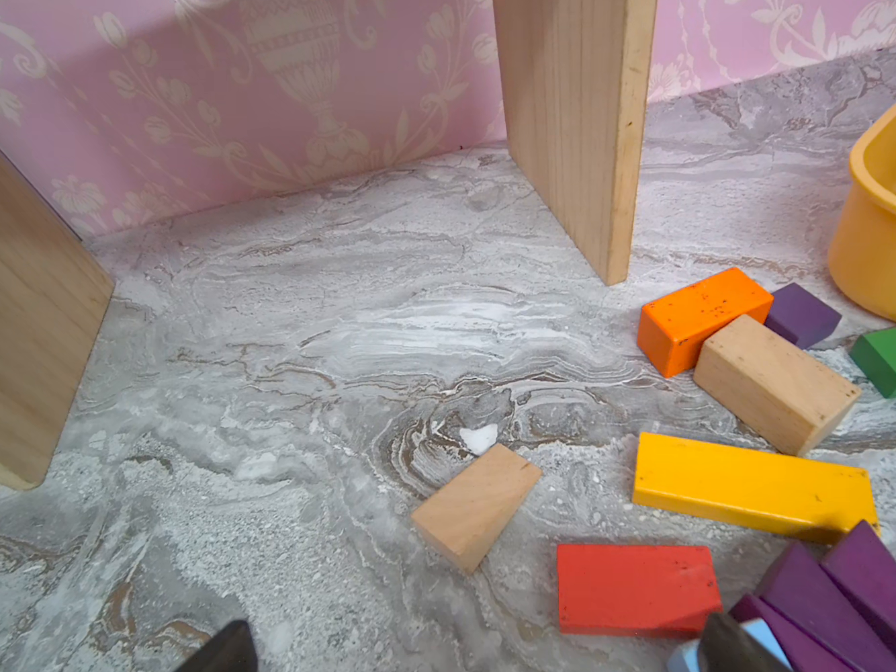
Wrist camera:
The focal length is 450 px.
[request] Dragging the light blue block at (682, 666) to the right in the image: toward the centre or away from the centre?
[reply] away from the centre
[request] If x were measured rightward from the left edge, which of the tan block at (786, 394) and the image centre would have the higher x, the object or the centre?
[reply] the object
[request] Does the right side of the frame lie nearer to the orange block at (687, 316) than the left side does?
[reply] yes
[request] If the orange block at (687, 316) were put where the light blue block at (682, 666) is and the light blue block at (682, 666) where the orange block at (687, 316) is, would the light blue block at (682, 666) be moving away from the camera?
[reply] yes
